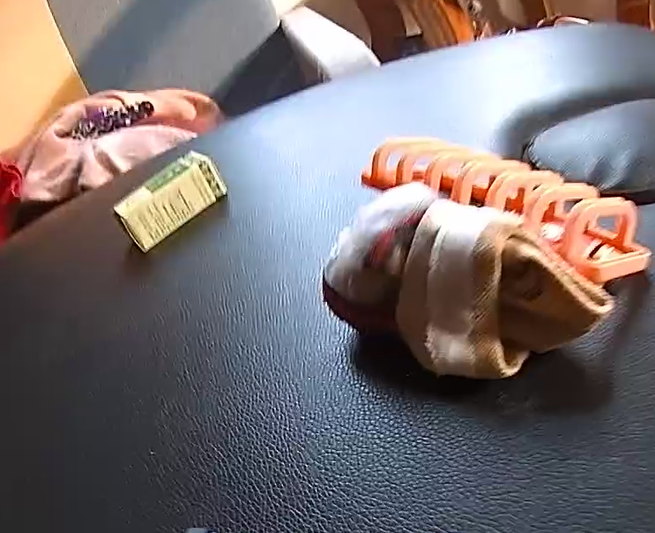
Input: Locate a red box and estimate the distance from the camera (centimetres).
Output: No red box in view, so I can't say.
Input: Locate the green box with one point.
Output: (x=172, y=201)
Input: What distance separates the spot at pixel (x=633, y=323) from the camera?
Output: 17.8 centimeters
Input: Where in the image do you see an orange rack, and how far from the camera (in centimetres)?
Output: (x=518, y=193), 20.6 centimeters
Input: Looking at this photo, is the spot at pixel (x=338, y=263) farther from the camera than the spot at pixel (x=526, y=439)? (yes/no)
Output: Yes
